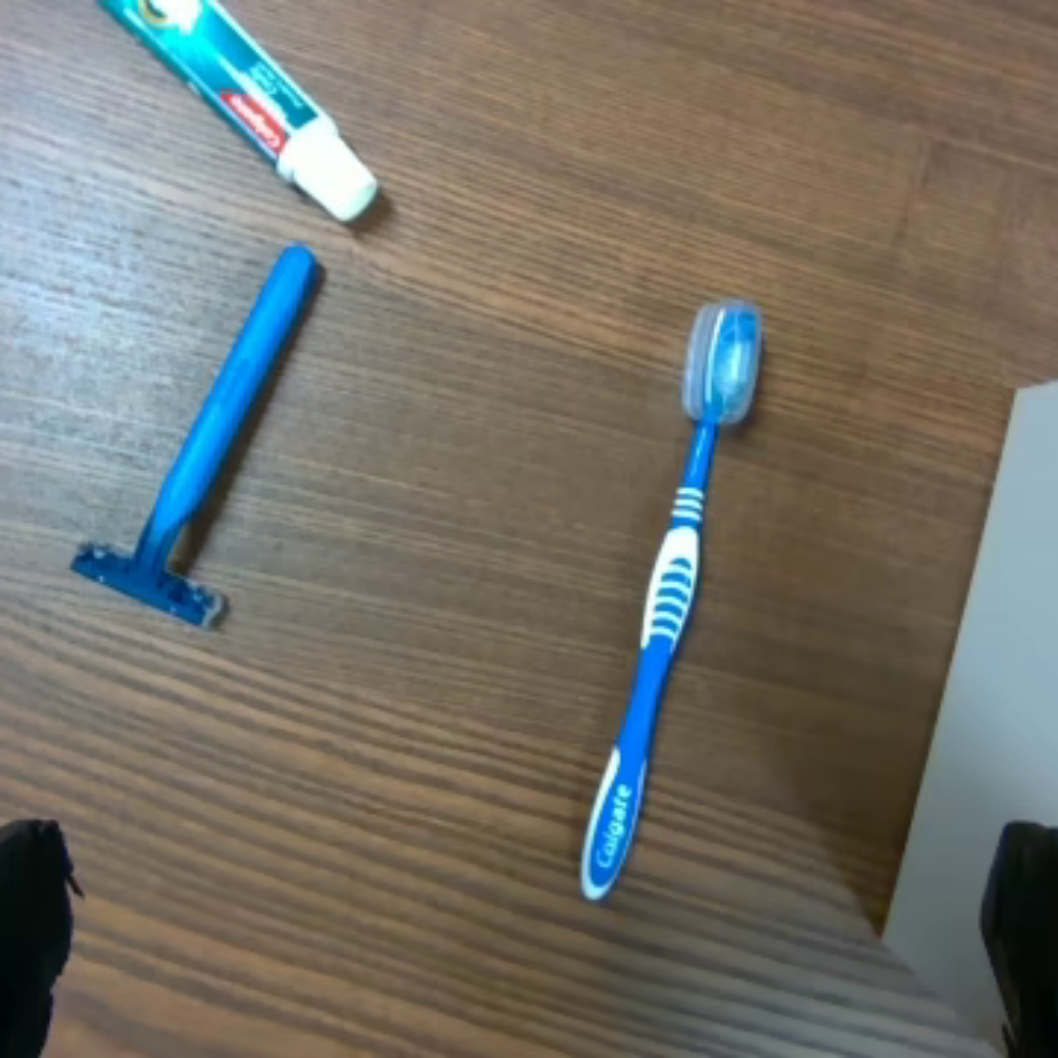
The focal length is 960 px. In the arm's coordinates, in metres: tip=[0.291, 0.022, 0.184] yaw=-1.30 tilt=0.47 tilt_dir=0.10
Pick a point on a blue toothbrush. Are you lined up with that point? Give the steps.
Blue toothbrush: at (724, 339)
Going straight down, the gripper lands at: (471, 647)
Gap right in the picture ≈ 0.071 m
Gap up in the picture ≈ 0.092 m
Picture right, in the arm's axes = (cos(yaw), sin(yaw)) = (cos(-1.30), sin(-1.30)) = (0.267, -0.964)
Picture up, in the arm's axes = (-sin(yaw), cos(yaw)) = (0.964, 0.267)
Move = gap right × picture right + gap up × picture up = 0.071 × (0.267, -0.964) + 0.092 × (0.964, 0.267) = (0.108, -0.044) m
New position = tip + move = (0.291, 0.022) + (0.108, -0.044) = (0.399, -0.022) m
Distance to move = √(0.108² + (-0.044)²) = 0.117 m
Lined up (within 0.02 m)? 0.117 ≥ 0.02, so no
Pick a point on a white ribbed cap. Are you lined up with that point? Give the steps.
White ribbed cap: at (318, 163)
Going straight down, the gripper lands at: (471, 647)
Gap right in the picture ≈ -0.045 m
Gap up in the picture ≈ 0.139 m
Picture right, in the arm's axes = (cos(yaw), sin(yaw)) = (cos(-1.30), sin(-1.30)) = (0.267, -0.964)
Picture up, in the arm's axes = (-sin(yaw), cos(yaw)) = (0.964, 0.267)
Move = gap right × picture right + gap up × picture up = -0.045 × (0.267, -0.964) + 0.139 × (0.964, 0.267) = (0.122, 0.080) m
New position = tip + move = (0.291, 0.022) + (0.122, 0.080) = (0.413, 0.102) m
Distance to move = √(0.122² + 0.080²) = 0.146 m
Lined up (within 0.02 m)? 0.146 ≥ 0.02, so no
